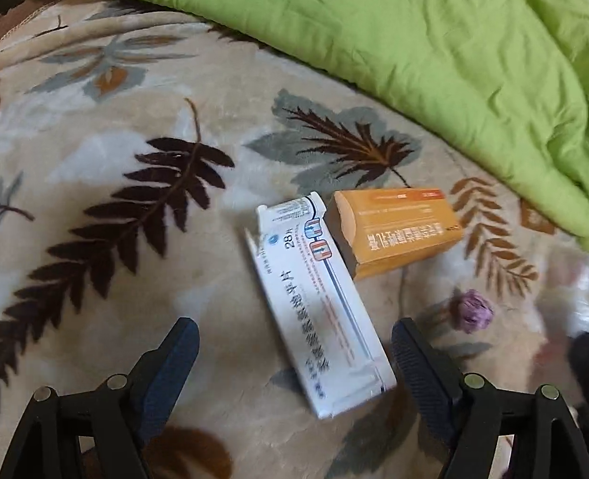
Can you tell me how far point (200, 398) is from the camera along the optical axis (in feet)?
0.409

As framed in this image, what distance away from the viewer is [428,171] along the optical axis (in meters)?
0.257

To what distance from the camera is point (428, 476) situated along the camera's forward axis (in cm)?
13.3

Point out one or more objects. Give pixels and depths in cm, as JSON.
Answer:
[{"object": "flat white carton", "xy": [321, 307], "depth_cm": 14.6}, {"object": "orange carton", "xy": [397, 231], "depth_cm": 17.6}]

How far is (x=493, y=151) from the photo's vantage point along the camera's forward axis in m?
0.276

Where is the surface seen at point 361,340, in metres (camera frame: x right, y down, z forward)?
(0.035, 0.053, 0.143)

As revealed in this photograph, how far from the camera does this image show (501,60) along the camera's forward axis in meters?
0.269

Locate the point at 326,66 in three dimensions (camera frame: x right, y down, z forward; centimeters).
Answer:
(3.4, -18.3, 26.9)

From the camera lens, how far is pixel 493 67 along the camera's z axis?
0.879 ft

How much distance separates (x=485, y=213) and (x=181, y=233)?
0.961 feet

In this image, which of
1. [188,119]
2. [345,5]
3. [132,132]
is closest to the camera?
[132,132]

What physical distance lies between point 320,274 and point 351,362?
50 millimetres

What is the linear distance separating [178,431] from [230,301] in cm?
7.6

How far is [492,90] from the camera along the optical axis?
276 millimetres

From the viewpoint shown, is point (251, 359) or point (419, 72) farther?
point (419, 72)

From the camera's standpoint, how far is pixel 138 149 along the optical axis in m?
0.161

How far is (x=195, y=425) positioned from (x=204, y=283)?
77mm
